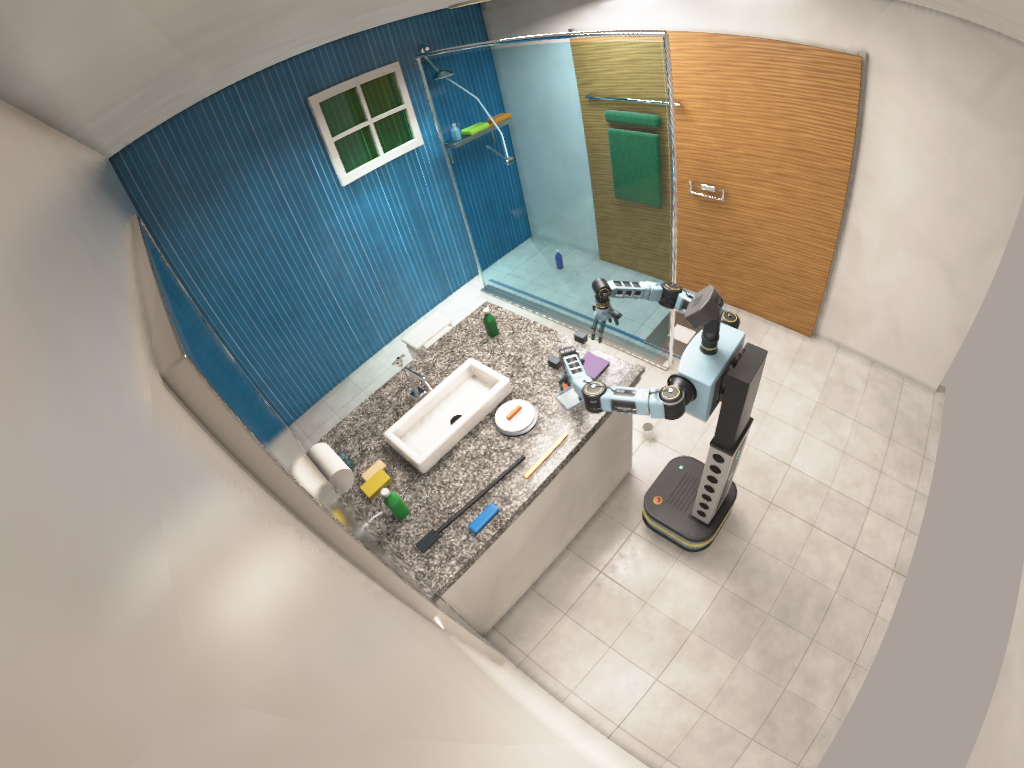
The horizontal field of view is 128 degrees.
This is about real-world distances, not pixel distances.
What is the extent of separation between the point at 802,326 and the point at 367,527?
3364 millimetres

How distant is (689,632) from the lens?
1967 millimetres

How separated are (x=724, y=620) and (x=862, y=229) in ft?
8.381

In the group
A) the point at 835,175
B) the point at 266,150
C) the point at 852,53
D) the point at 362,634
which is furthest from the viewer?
the point at 266,150

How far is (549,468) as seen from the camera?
1.802 metres

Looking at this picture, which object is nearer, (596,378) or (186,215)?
(596,378)

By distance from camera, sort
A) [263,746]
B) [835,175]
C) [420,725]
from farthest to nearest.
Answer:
[835,175] → [420,725] → [263,746]

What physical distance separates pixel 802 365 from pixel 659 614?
6.880 feet

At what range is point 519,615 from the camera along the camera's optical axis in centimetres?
222.7

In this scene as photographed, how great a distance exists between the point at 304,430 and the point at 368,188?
2.007 meters

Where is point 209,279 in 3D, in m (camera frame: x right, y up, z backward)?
(-2.059, 0.711, -2.602)

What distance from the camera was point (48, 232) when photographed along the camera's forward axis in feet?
0.591

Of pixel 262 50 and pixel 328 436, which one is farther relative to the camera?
pixel 328 436

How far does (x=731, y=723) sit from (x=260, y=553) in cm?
235.8

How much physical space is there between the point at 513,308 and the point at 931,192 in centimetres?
339.1

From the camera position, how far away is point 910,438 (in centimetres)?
229.0

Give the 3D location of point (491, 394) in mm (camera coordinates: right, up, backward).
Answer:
(-91, -47, -2045)

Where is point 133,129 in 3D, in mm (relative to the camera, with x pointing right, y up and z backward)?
(-1475, 992, -1157)

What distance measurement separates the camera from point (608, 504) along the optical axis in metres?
2.575

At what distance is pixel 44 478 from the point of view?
0.250 ft

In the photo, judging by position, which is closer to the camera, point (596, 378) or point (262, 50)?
point (262, 50)

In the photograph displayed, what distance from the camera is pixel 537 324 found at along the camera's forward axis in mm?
2446

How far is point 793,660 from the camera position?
170.4 centimetres
